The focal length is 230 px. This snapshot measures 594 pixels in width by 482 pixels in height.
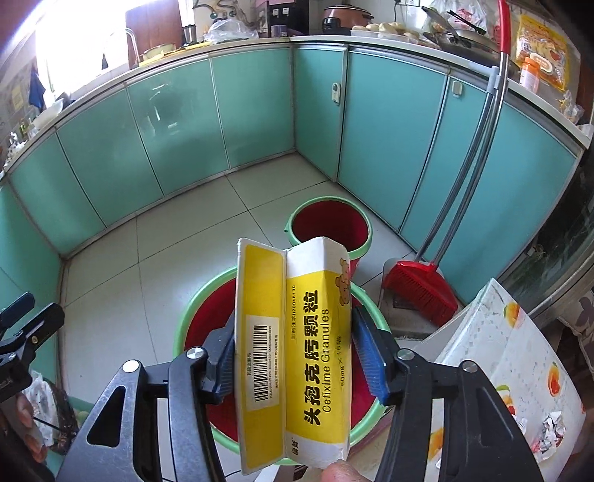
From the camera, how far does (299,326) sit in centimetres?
10.2

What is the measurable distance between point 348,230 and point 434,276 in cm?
31.7

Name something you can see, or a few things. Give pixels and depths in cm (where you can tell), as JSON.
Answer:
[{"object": "smaller red bin", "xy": [327, 222], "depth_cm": 76.4}, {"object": "fruit-patterned table", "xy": [501, 333]}]

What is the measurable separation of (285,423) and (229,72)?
1.214m

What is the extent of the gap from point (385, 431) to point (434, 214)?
2.324ft

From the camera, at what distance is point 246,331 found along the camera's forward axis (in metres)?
0.092

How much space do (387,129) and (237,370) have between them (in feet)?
2.803

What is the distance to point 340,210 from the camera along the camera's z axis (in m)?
0.724

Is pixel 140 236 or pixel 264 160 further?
pixel 264 160

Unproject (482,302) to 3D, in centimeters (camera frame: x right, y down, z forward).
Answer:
(29.2, 8.3, 26.8)

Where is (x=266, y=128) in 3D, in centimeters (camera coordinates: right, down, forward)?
(-17.4, -69.1, 116.0)

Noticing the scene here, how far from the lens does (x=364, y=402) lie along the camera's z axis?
199 millimetres

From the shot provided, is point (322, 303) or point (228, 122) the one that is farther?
point (228, 122)

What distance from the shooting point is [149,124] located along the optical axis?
2.541ft

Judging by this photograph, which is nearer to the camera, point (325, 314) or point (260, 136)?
point (325, 314)

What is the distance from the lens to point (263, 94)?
3.234 ft

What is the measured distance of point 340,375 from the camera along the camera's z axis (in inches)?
3.44

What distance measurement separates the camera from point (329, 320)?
94 millimetres
